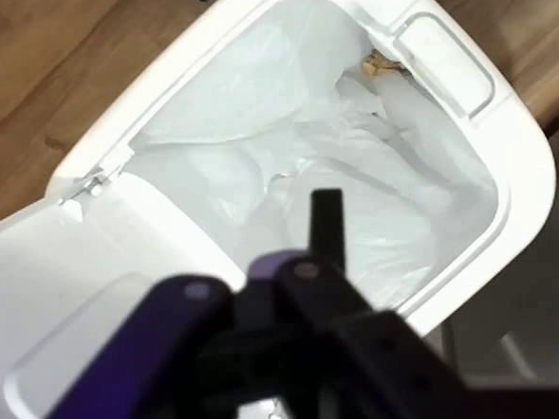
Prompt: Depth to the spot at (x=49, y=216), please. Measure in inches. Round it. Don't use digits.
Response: Twenty-two inches.

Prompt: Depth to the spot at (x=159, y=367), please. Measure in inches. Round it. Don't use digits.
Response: Four inches.

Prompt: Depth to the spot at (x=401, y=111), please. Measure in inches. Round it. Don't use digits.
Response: Thirty-four inches.

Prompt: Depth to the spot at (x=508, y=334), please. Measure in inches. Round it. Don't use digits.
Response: Twenty-five inches.

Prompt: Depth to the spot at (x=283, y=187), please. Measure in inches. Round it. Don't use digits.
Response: Thirty-four inches.

